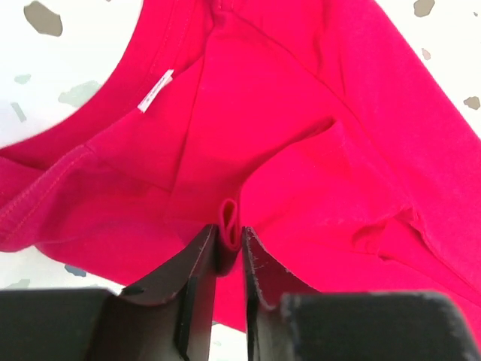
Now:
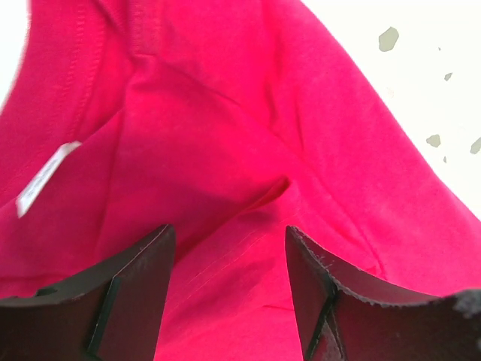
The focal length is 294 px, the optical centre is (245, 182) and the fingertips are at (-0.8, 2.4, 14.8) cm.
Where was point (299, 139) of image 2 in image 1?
[342, 87]
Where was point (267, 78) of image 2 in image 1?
[315, 33]
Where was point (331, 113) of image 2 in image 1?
[370, 65]
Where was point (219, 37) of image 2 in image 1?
out of view
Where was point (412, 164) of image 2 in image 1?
[447, 117]
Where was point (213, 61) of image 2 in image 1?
[274, 16]
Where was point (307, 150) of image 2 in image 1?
[349, 96]
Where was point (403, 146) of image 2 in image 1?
[438, 99]
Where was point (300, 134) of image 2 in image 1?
[343, 82]
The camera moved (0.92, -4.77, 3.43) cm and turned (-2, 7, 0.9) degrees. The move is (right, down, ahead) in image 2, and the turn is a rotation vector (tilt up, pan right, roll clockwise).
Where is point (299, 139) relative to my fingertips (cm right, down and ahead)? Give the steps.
Same point in image 1: (342, 87)
Lens distortion: small
Corrected for the turn = (342, 87) rotated by (2, -7, -0.9) degrees = (303, 78)
Disparity in y = 78 − 139 = -61 px
Pixels from centre = 78 − 182 = -104 px
Depth = (focal length × move down − pixels from centre × move ahead) ÷ disparity = (294 × (-4.77) − (-104) × 3.43) ÷ (-61) = (-1402.38 − (-356.72)) ÷ (-61) = -1045.66 ÷ (-61) = 17.1 cm
Right of the camera = (x − centre x) × depth ÷ focal length = (299 − 245) × 17.1 ÷ 294 = 3.1 cm
Down from the camera = (y − centre y) × depth ÷ focal length = (139 − 182) × 17.1 ÷ 294 = -2.5 cm
From the fingertips = (right, down, depth) − fingertips = (3.1, -2.5, 17.1) − (-0.8, 2.4, 14.8) = (3.9, -4.9, 2.3) cm
Between the fingers? no
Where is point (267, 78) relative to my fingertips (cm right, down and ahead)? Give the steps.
Same point in image 1: (315, 33)
Lens distortion: small
Corrected for the turn = (315, 33) rotated by (2, -7, -0.9) degrees = (276, 22)
Disparity in y = 22 − 78 = -56 px
Pixels from centre = 22 − 182 = -160 px
Depth = (focal length × move down − pixels from centre × move ahead) ÷ disparity = (294 × (-4.77) − (-160) × 3.43) ÷ (-56) = (-1402.38 − (-548.8)) ÷ (-56) = -853.58 ÷ (-56) = 15.2 cm
Right of the camera = (x − centre x) × depth ÷ focal length = (267 − 245) × 15.2 ÷ 294 = 1.1 cm
Down from the camera = (y − centre y) × depth ÷ focal length = (78 − 182) × 15.2 ÷ 294 = -5.4 cm
From the fingertips = (right, down, depth) − fingertips = (1.1, -5.4, 15.2) − (-0.8, 2.4, 14.8) = (1.9, -7.8, 0.4) cm
Between the fingers? no
